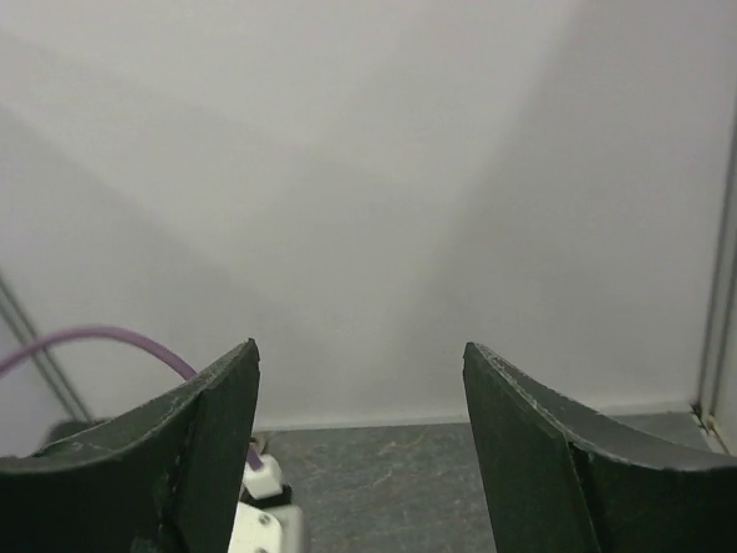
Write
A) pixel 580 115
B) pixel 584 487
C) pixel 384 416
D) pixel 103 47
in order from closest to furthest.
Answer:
pixel 584 487
pixel 580 115
pixel 103 47
pixel 384 416

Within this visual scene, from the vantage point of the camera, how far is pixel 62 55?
680mm

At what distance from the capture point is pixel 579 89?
612 millimetres

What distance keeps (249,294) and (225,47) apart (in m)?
0.38

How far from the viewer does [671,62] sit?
58.4cm

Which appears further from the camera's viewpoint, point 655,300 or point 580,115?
point 655,300

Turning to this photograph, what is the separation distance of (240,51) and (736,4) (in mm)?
591

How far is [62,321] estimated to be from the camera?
36.26 inches

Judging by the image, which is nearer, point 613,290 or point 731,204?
point 731,204

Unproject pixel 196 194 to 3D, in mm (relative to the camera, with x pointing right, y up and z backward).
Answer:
(-268, 127, -755)

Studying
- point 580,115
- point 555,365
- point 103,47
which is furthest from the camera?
point 555,365

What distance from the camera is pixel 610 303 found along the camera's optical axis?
74.4 cm

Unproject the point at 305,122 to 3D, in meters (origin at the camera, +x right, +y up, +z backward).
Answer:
(-0.088, 0.214, -0.680)

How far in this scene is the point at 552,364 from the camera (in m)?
0.81

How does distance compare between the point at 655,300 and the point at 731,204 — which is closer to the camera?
the point at 731,204

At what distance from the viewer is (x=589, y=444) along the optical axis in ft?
0.24

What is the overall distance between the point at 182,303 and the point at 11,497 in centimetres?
86.6

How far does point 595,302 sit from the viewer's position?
74.7cm

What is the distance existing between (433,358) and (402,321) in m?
0.09

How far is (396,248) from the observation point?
75.2cm

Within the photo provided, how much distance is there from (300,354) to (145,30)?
1.808 feet

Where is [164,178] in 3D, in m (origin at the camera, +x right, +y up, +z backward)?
(-0.315, 0.151, -0.750)

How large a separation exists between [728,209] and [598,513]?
0.74m
